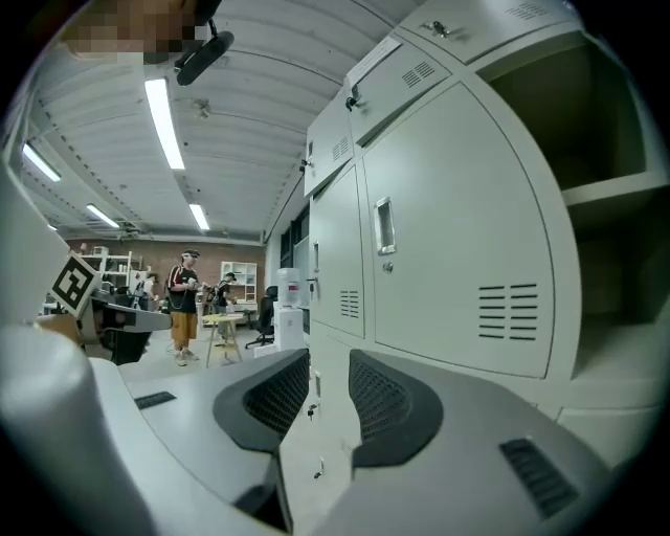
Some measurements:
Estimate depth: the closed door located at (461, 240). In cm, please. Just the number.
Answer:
16.0
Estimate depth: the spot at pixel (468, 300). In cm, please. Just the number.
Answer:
15.0
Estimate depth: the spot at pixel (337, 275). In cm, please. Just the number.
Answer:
40.1
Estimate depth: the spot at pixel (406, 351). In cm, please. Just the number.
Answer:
21.6
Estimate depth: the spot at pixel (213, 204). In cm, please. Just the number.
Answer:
266.1
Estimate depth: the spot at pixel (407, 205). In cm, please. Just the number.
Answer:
22.9
